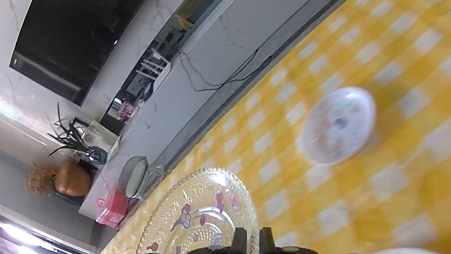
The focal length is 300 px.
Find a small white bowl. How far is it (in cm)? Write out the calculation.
Pixel: (338, 130)
Edges: (308, 159), (369, 92)
Apparent size = sqrt((369 - 308)^2 + (159 - 92)^2) = 91 px
True size: about 9.8 cm
Depth = focal length * true size / apparent size = 300 * 9.8 / 91 = 32.3 cm
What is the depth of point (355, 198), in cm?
26.5
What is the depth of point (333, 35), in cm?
40.4
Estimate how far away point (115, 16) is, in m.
1.472
